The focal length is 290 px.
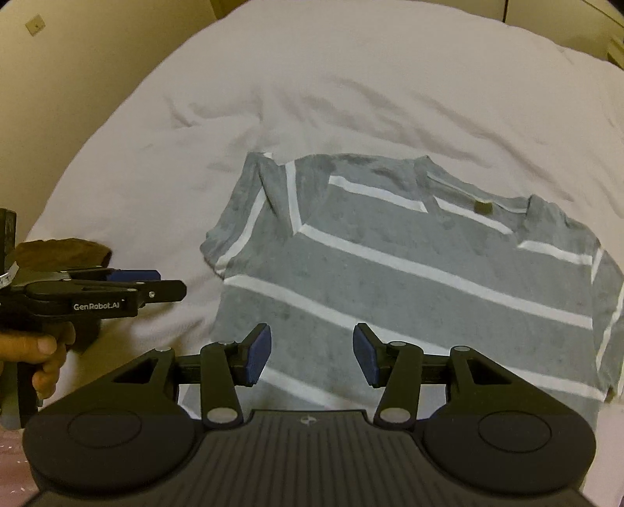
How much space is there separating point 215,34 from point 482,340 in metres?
0.904

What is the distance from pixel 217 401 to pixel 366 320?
0.243 metres

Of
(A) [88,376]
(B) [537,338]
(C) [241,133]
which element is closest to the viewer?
(B) [537,338]

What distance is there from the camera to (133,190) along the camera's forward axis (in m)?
0.428

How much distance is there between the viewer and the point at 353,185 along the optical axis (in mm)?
351

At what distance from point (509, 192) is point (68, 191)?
2.727 feet

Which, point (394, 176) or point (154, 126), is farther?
point (154, 126)

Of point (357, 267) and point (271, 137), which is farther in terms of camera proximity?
point (271, 137)

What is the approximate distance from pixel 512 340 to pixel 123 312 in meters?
0.367

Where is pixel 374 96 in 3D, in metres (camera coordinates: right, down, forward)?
(0.105, -0.266, 0.390)

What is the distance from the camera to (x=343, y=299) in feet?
0.995

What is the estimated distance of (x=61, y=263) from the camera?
342 millimetres

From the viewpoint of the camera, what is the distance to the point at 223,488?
3.8cm

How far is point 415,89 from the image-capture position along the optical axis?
1.258ft

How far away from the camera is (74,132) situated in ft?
2.260

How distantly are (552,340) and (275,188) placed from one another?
0.389 metres

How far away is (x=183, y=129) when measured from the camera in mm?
461

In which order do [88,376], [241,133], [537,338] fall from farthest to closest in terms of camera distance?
[241,133]
[88,376]
[537,338]

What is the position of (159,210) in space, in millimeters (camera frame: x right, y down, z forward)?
(-222, -87, 395)

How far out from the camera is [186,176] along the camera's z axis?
0.410 meters

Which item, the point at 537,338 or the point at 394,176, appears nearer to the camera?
the point at 537,338

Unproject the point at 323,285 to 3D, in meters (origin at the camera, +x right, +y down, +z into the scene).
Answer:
(0.017, 0.017, 0.312)

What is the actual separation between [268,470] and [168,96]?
0.700 m
